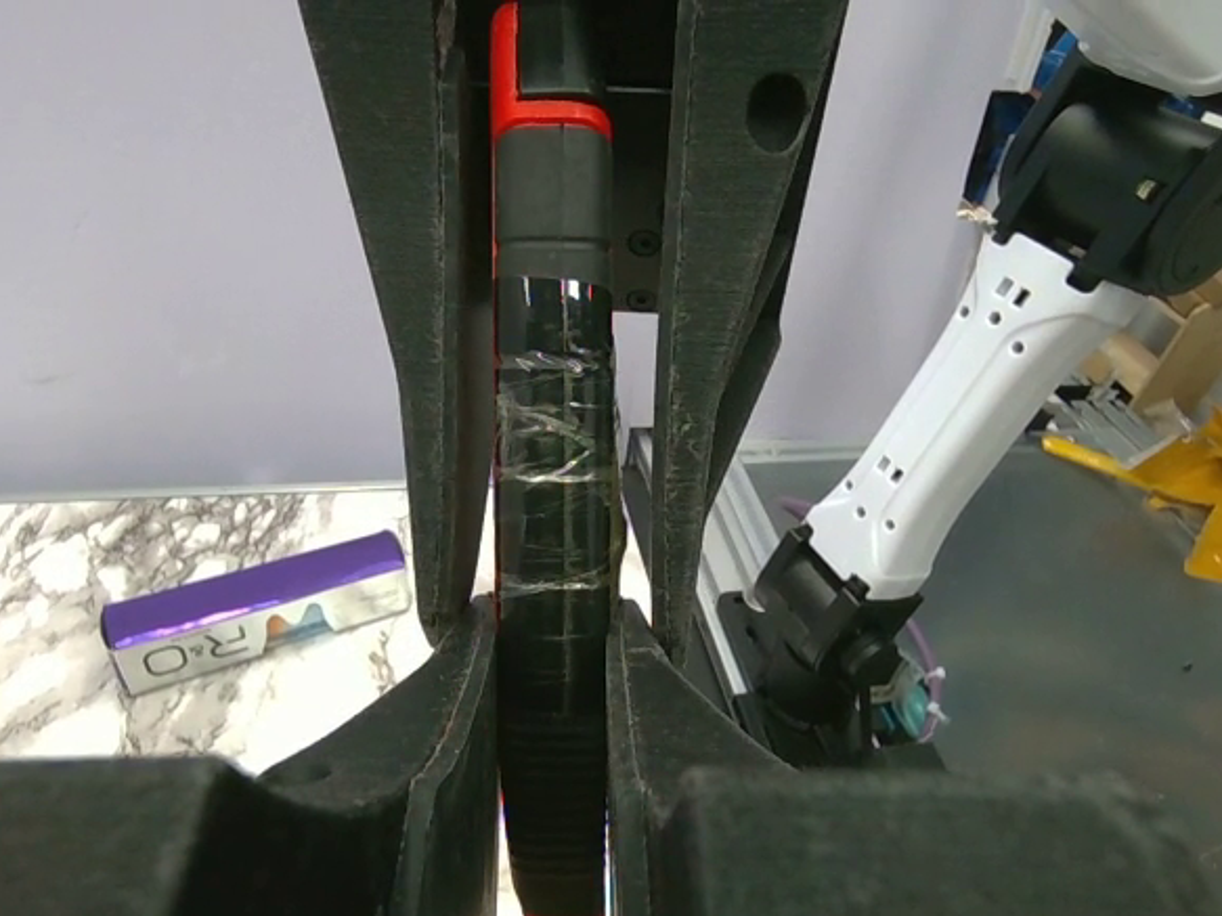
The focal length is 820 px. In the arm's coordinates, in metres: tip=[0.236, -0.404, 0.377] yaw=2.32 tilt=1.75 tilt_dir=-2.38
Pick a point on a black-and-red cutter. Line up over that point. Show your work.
Black-and-red cutter: at (550, 522)
Going straight down, the gripper lands at: (559, 616)
Offset right in the picture ≈ -0.002 m
Offset up in the picture ≈ -0.014 m (as if seen from straight overhead; perspective puts the point's pixel above the landing spot)
Picture right, in the arm's axes = (cos(yaw), sin(yaw)) = (cos(2.32), sin(2.32)) = (-0.681, 0.732)
Picture up, in the arm's axes = (-sin(yaw), cos(yaw)) = (-0.732, -0.681)
Move = offset right × picture right + offset up × picture up = -0.002 × (-0.681, 0.732) + (-0.014) × (-0.732, -0.681) = (0.012, 0.008) m
Goal = tip + move = (0.236, -0.404) + (0.012, 0.008) = (0.248, -0.396) m
Distance to move = √(0.012² + 0.008²) = 0.014 m
Lined up already (within 0.02 m)? 0.014 < 0.02, so yes
